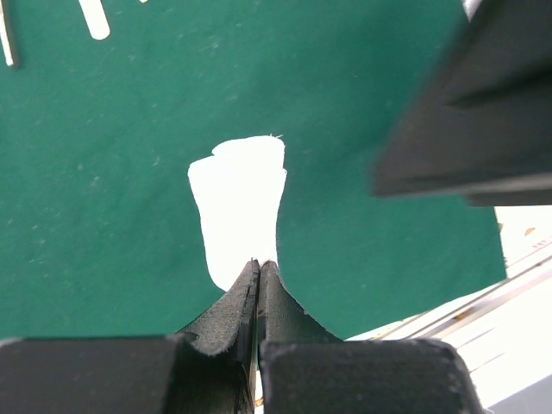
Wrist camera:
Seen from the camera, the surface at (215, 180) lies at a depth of 14.7 cm.
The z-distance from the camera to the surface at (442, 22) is 22.4 cm.
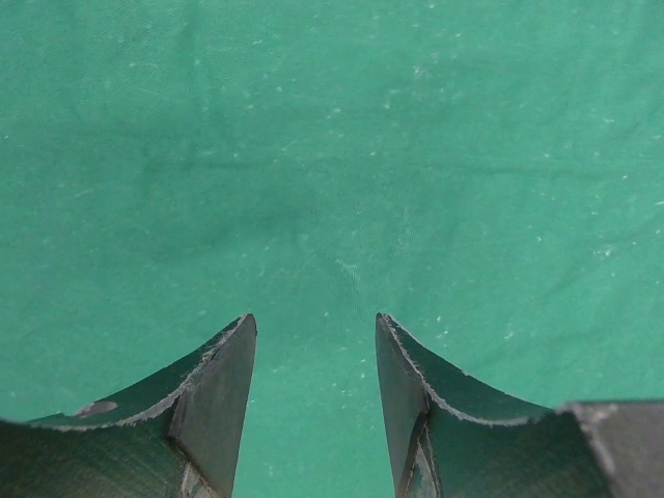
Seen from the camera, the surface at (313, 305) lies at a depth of 24.0 cm.
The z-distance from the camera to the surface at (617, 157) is 24.4 cm.
